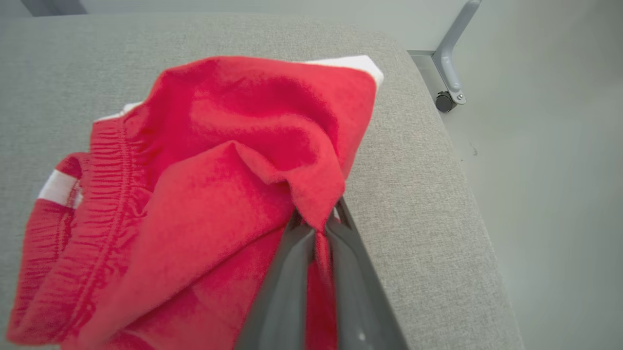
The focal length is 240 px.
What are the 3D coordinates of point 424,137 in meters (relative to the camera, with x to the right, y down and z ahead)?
(0.112, -0.036, 0.233)

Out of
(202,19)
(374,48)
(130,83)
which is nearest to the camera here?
(130,83)

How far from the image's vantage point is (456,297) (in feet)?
0.54

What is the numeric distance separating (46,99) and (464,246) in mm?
355

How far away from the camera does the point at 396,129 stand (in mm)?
230

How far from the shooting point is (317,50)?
26.6cm

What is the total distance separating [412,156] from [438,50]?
0.72 m

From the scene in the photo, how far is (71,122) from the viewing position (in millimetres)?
176

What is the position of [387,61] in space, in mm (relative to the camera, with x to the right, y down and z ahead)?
(94, -138, 287)

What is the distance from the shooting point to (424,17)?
649 millimetres

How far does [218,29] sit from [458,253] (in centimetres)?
31.4

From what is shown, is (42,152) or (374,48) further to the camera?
(374,48)

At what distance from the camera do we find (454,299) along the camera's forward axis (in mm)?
164

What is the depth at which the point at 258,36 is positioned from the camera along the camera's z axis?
26.0 centimetres

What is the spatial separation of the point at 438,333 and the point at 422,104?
0.21 metres

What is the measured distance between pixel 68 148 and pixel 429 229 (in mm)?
275

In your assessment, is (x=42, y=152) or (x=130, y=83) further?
(x=130, y=83)

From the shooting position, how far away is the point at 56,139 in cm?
16.8

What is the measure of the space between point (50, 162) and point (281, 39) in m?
0.23

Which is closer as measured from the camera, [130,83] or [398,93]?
[130,83]

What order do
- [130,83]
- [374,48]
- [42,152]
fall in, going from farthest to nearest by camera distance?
[374,48], [130,83], [42,152]

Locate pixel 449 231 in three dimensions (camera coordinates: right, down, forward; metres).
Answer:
(0.111, 0.045, 0.187)

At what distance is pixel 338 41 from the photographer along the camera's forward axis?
283mm
